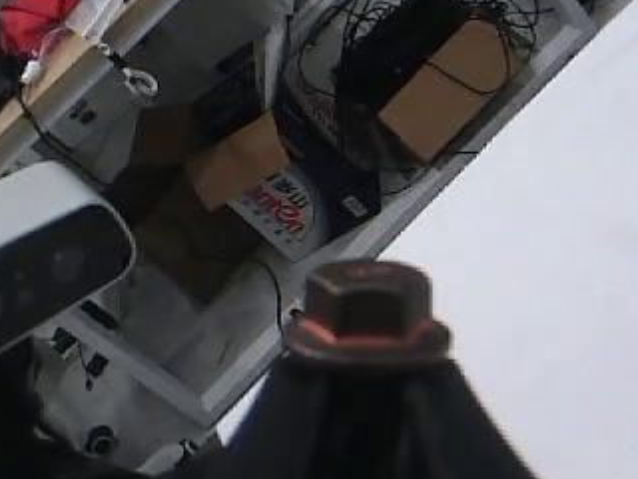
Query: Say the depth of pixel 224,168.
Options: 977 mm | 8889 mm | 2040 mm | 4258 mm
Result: 2040 mm
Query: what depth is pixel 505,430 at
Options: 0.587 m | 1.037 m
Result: 0.587 m
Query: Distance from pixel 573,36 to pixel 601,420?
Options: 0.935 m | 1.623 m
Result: 1.623 m
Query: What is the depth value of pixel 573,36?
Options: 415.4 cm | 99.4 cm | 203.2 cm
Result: 203.2 cm
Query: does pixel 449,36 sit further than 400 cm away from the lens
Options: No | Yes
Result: No
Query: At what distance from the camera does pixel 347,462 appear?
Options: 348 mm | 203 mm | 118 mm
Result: 118 mm
